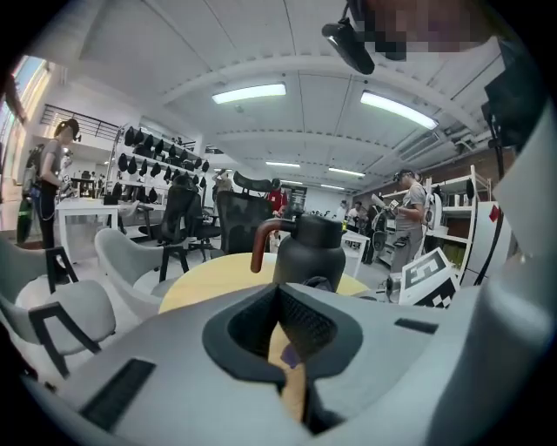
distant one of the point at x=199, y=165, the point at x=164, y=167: point at x=199, y=165
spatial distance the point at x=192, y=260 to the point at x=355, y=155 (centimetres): 474
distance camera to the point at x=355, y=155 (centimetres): 342
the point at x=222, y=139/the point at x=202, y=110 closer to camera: point at x=202, y=110
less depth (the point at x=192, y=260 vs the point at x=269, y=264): point at x=269, y=264
